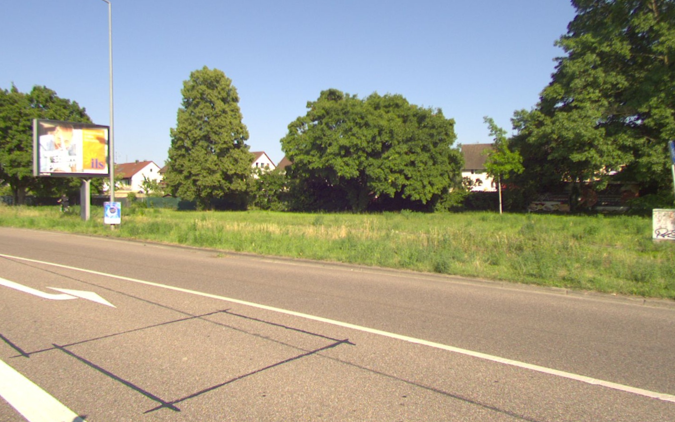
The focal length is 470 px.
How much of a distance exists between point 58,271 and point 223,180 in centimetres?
3894

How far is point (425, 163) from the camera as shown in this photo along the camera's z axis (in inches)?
1467

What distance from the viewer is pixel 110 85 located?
62.5 feet

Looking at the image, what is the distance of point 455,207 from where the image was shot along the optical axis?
1772 inches

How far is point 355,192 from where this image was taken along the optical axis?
143 feet

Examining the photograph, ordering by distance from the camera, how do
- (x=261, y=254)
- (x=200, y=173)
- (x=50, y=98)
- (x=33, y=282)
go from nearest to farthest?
(x=33, y=282) < (x=261, y=254) < (x=200, y=173) < (x=50, y=98)

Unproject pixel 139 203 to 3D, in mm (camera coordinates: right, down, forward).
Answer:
(-26020, -973, 60358)

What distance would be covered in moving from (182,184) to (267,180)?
936 centimetres

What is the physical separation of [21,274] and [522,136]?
115ft

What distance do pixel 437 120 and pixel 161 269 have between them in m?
30.8

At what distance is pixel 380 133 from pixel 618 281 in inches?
1108

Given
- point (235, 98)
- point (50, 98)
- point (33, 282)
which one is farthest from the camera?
point (50, 98)

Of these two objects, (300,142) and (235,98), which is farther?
(235,98)

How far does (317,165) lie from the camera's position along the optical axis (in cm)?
3751

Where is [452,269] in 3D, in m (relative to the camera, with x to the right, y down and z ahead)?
(2.18, 1.08, 9.18)

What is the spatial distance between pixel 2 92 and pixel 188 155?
77.9 feet

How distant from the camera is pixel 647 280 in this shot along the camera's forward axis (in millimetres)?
8265

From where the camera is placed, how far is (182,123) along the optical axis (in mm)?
46368

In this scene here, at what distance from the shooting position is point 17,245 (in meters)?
15.2

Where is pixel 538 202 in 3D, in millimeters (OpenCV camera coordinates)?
(18287, -829, 43847)

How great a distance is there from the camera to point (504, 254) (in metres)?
9.79

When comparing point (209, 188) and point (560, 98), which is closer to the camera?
point (560, 98)

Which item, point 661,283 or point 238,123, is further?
point 238,123
